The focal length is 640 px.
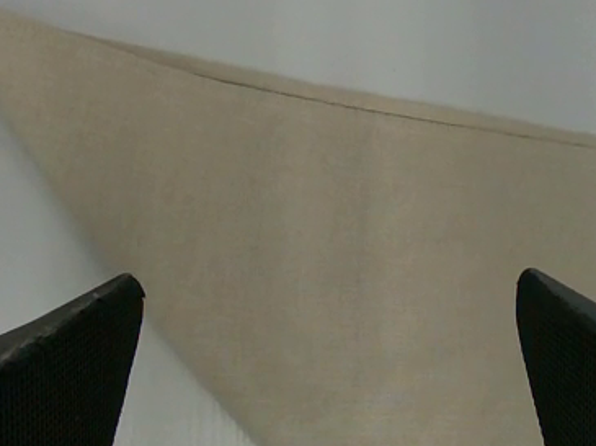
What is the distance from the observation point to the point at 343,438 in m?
0.334

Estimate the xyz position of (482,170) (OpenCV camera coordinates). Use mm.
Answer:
(115, -32, 391)

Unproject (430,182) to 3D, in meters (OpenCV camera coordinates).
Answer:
(0.079, -0.024, 0.376)

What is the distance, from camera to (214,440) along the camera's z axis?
31.1 centimetres

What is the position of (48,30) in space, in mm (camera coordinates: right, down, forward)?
(-120, -93, 310)

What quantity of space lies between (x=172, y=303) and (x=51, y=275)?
0.184 feet

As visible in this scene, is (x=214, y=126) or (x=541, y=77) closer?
(x=214, y=126)

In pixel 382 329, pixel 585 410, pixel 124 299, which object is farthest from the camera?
pixel 382 329

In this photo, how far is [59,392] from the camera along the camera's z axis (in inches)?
4.27

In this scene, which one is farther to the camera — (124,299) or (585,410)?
(124,299)

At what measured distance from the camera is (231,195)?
331 mm

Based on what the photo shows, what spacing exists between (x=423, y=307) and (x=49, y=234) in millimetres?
200

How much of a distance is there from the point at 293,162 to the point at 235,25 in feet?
0.265

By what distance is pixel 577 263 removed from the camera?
407mm

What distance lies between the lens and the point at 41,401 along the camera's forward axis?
0.102 metres

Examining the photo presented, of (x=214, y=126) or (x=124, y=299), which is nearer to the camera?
(x=124, y=299)

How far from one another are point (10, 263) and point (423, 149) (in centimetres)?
22.9

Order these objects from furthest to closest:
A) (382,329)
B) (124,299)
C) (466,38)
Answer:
(466,38), (382,329), (124,299)

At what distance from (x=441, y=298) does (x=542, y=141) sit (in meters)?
0.133

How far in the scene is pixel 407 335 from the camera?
35.5 cm

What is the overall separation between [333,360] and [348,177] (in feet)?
0.327

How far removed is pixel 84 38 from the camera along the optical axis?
315 millimetres

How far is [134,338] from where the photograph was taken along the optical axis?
149 mm
